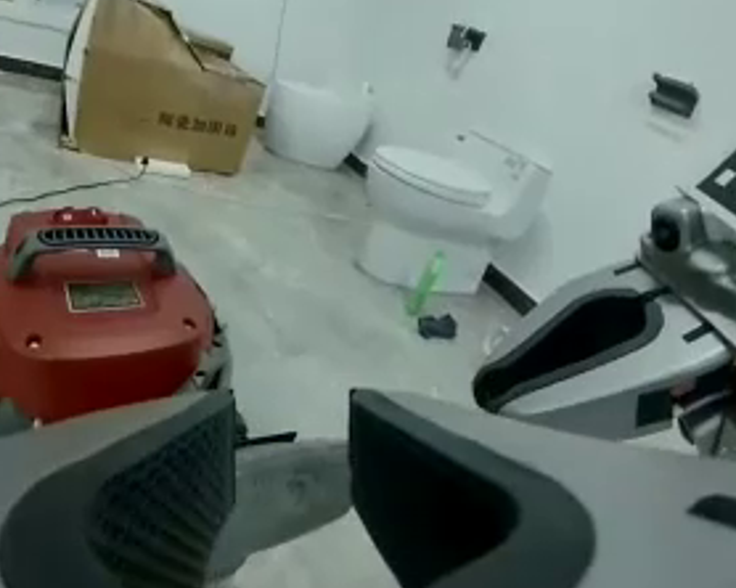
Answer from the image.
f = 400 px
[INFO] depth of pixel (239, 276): 117.7 centimetres
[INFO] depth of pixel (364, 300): 138.5 centimetres
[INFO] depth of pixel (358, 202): 219.6 centimetres
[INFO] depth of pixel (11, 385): 22.7 centimetres
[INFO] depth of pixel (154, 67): 123.3 centimetres
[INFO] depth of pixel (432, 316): 148.3 centimetres
